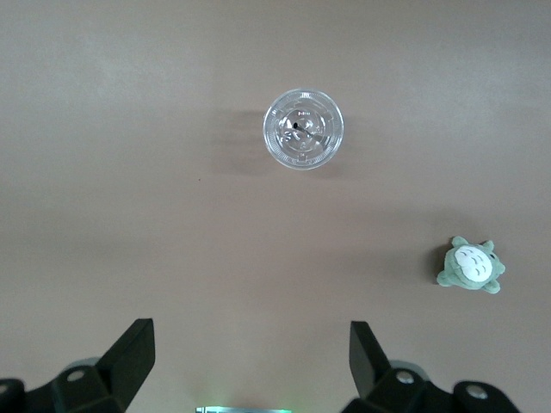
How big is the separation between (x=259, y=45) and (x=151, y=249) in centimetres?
38.8

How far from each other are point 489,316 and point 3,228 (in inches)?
35.70

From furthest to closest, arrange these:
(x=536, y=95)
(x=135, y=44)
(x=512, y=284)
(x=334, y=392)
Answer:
(x=334, y=392), (x=512, y=284), (x=536, y=95), (x=135, y=44)

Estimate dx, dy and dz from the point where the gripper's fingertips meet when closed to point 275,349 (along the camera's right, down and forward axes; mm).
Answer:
(7, 218, 484)

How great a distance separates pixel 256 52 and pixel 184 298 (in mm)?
443

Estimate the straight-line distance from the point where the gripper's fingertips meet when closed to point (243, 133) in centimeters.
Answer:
42.4

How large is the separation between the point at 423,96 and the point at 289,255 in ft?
1.138

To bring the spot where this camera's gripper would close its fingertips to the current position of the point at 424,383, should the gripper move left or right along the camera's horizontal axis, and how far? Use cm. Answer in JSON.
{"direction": "right", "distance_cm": 5.6}

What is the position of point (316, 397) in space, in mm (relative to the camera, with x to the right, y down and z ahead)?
(79, 388, 678)

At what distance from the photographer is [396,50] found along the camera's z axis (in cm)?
51.9

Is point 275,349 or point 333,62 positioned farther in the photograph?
point 275,349

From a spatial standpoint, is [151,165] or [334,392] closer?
[151,165]

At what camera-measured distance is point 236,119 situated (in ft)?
1.768

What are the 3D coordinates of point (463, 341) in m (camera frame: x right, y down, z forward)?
(0.367, 0.264, 0.652)

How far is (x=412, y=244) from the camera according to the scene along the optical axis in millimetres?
599

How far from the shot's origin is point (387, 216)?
58.5 cm

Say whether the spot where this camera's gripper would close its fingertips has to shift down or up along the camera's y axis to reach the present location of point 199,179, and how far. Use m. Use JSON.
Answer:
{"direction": "up", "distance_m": 0.108}

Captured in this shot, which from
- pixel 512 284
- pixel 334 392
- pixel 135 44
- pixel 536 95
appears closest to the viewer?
pixel 135 44

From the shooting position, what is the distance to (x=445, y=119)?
0.546 m

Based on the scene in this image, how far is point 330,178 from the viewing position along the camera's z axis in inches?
22.31

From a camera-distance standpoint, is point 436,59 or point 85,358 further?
point 85,358

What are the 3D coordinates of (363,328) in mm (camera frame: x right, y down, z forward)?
(35, 49, 135)

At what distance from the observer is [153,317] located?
0.625 metres

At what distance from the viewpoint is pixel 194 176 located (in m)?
0.560

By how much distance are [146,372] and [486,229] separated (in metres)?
0.627

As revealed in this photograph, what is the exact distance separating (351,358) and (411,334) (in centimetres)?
58.1

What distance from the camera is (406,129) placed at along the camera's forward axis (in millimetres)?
549
